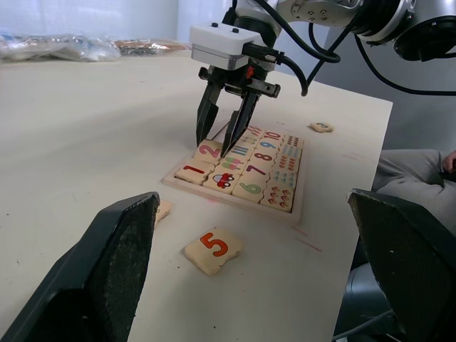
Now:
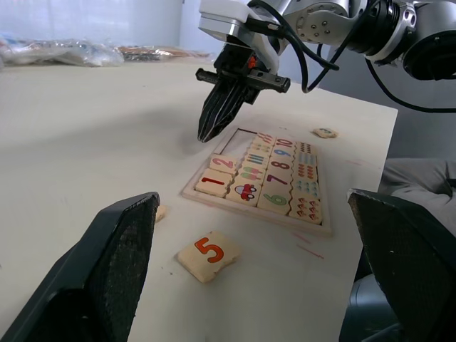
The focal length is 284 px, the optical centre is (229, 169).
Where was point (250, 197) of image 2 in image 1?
[226, 185]
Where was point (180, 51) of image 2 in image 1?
[176, 44]
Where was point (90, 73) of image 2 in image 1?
[87, 68]
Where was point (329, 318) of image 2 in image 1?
[286, 291]
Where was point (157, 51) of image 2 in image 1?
[153, 45]
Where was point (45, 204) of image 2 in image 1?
[37, 192]
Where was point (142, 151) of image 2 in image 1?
[130, 143]
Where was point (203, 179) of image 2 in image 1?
[185, 167]
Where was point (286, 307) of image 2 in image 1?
[248, 282]
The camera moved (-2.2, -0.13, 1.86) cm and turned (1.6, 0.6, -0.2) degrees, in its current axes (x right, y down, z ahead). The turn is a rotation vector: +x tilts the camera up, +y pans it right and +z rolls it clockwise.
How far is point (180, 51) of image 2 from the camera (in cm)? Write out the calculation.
Same point in image 1: (176, 44)
Lens distortion: small
Without the rotation = (176, 44) rotated by (-1.6, -0.6, 0.2) degrees = (174, 53)
Parallax in x = 174 − 180 = -6 px, too small to triangulate
Depth ≈ 88.6 cm
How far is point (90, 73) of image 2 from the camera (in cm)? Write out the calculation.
Same point in image 1: (87, 68)
Lens distortion: small
Without the rotation = (87, 68) rotated by (-1.6, -0.6, 0.2) degrees = (85, 76)
Parallax in x = 85 − 90 = -5 px, too small to triangulate
Depth ≈ 55.7 cm
